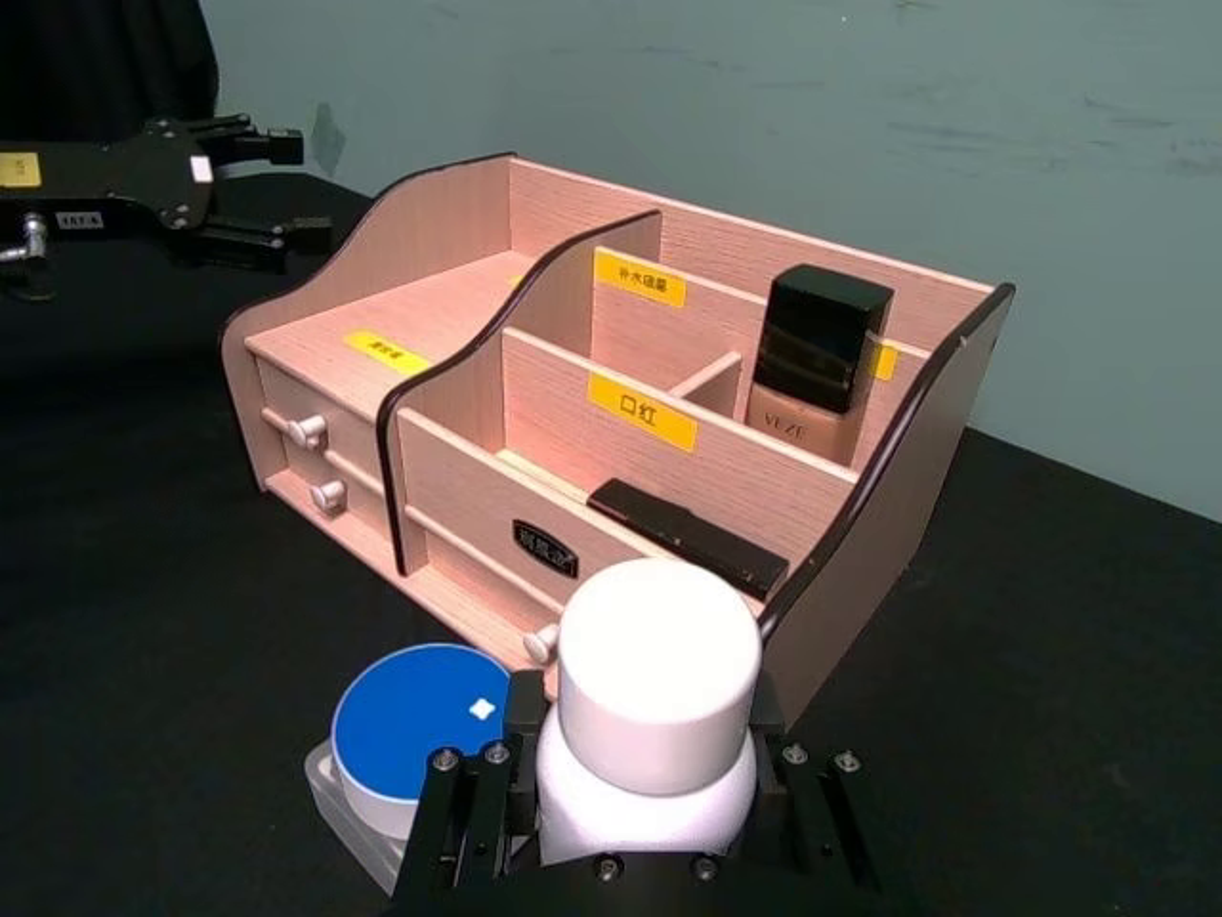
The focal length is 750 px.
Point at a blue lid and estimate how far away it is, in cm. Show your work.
Location: (434, 696)
Edge pixels: (344, 767), (492, 659)
Size in pixels = sqrt((492 - 344)**2 + (767 - 659)**2) = 183 px
True size ~ 5.1 cm
Depth = focal length * true size / size in pixels = 750 * 5.1 / 183 = 20.9 cm
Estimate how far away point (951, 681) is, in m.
0.302
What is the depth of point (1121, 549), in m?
0.372
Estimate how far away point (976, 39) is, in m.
0.393
